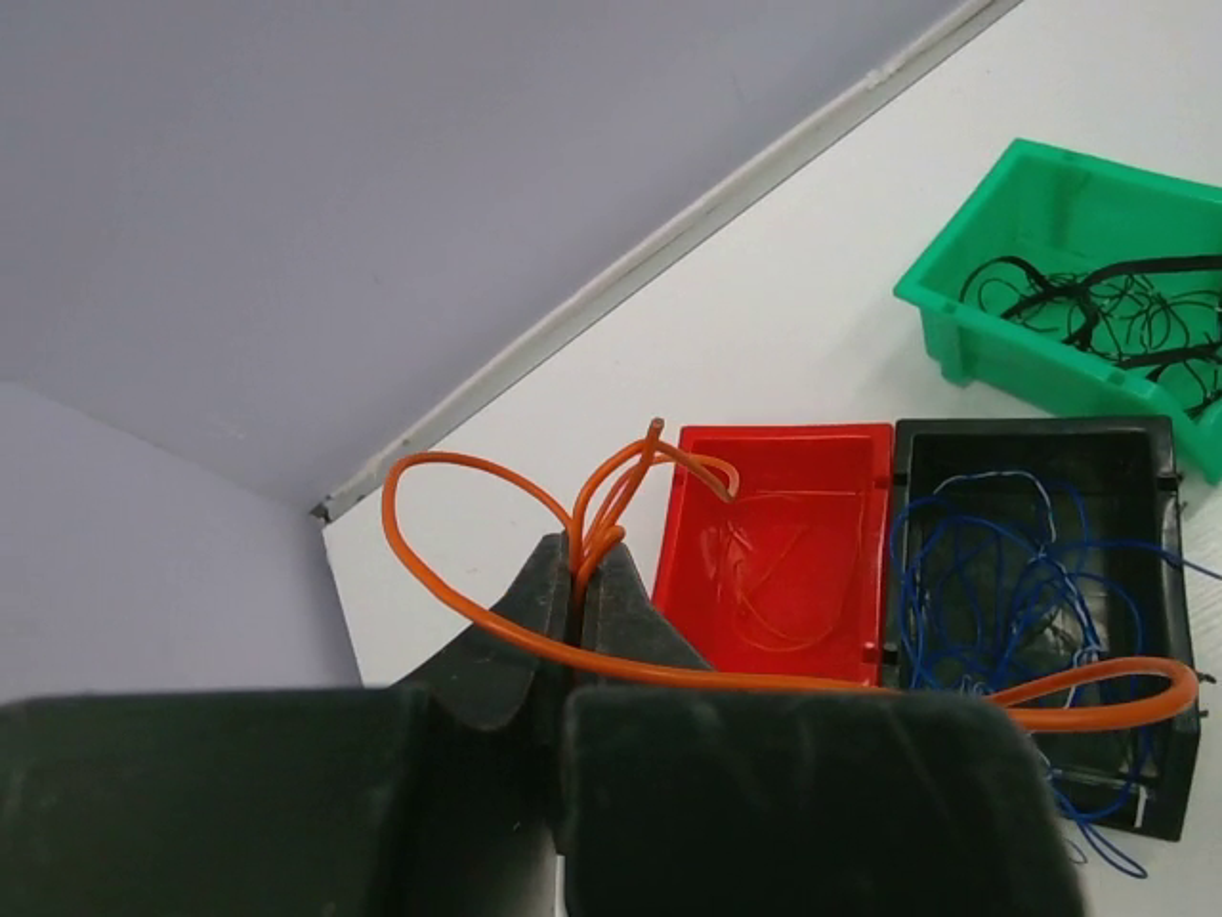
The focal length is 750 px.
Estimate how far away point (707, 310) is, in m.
0.57
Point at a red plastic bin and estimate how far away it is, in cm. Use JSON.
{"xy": [774, 574], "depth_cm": 45.9}
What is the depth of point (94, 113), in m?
0.39
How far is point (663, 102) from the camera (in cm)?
54.0
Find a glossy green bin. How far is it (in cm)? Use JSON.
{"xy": [1066, 211], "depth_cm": 43.4}
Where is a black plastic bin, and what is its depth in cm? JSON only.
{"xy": [1117, 459], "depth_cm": 35.4}
